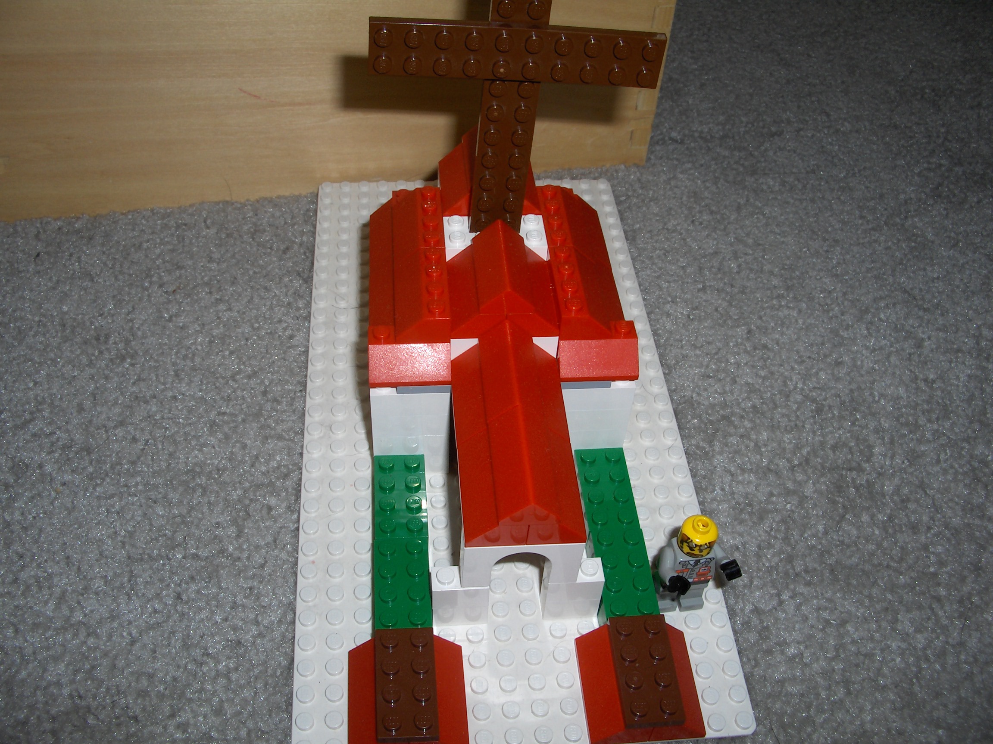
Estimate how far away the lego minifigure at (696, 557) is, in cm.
28.1
